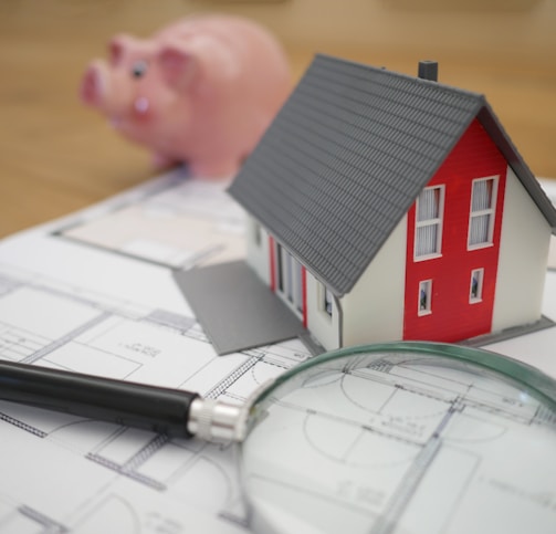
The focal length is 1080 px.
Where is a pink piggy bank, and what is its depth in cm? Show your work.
Pixel: (193, 91)
Opposite edges: (81, 95), (289, 86)
Span in the image = √((289 - 81)² + (95 - 86)²) = 208 px
Physical span ≈ 11.9 cm
Depth = focal length × physical span / span in the image = 1080 × 11.9 / 208 = 61.8 cm
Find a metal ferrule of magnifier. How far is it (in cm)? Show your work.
Pixel: (216, 420)
Opposite edges: (189, 415), (242, 426)
Span in the image = √((242 - 189)² + (426 - 415)²) = 54 px
Physical span ≈ 1.8 cm
Depth = focal length × physical span / span in the image = 1080 × 1.8 / 54 = 36.0 cm
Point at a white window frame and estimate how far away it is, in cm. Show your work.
Pixel: (429, 224)
Opposite edges: (423, 260), (434, 186)
Span in the image = √((434 - 423)² + (260 - 186)²) = 75 px
Physical span ≈ 2.8 cm
Depth = focal length × physical span / span in the image = 1080 × 2.8 / 75 = 40.3 cm
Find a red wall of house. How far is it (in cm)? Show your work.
Pixel: (454, 248)
Opposite edges: (441, 341), (479, 124)
Span in the image = √((479 - 441)² + (341 - 124)²) = 220 px
Physical span ≈ 8.3 cm
Depth = focal length × physical span / span in the image = 1080 × 8.3 / 220 = 40.7 cm
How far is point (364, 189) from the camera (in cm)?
39.8
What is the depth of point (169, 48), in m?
0.594
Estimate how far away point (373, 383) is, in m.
0.376
